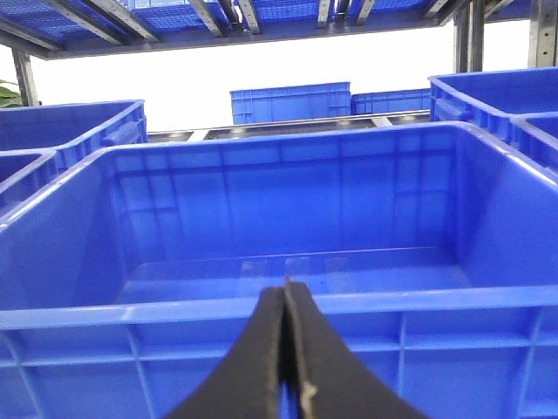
Do you have the box in sight?
Answer: Yes
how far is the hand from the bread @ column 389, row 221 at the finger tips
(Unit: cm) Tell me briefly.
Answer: No bread in view, so I can't say.
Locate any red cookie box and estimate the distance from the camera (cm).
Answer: I can't see the red cookie box here.
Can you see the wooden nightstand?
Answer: No
